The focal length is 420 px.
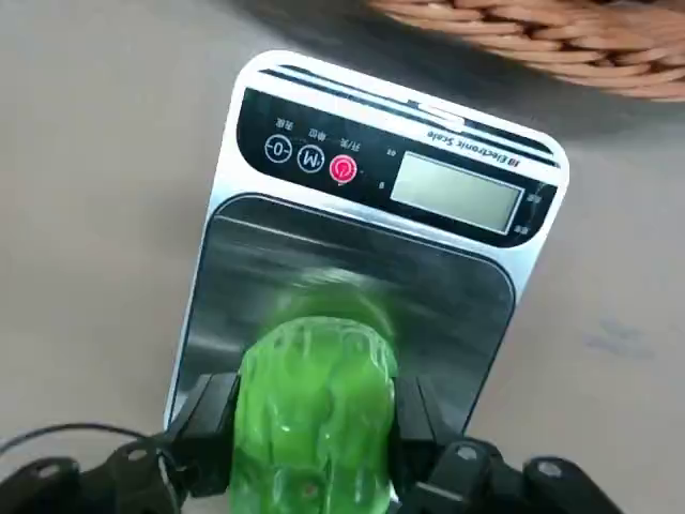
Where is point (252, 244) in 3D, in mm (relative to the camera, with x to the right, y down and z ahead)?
(-41, -7, 182)

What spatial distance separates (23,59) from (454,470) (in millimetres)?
241

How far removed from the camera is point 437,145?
176mm

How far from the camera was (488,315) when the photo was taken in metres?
0.187

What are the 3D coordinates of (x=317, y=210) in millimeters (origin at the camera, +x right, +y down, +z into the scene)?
(-12, -22, 180)

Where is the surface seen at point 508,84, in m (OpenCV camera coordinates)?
(0.074, -0.080, 0.186)

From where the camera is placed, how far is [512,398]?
0.748 ft

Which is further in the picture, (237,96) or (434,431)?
(237,96)

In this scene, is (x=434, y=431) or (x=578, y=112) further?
(x=578, y=112)

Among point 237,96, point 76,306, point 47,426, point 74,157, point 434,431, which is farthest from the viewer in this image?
point 47,426

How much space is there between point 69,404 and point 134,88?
0.179 metres

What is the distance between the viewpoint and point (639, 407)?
22.8cm

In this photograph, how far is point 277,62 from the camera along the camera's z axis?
17.1 cm

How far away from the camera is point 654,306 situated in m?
0.212

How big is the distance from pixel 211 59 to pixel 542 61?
138mm

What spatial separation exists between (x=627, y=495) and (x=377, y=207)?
23.1cm

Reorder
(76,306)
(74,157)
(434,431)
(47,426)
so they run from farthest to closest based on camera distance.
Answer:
1. (47,426)
2. (76,306)
3. (74,157)
4. (434,431)

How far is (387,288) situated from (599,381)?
0.136 m

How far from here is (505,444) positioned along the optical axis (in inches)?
9.29

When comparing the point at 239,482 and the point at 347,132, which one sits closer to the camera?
the point at 239,482

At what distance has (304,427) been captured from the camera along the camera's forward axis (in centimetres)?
11.0

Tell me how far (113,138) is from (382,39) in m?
0.134

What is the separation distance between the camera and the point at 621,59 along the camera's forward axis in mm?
126
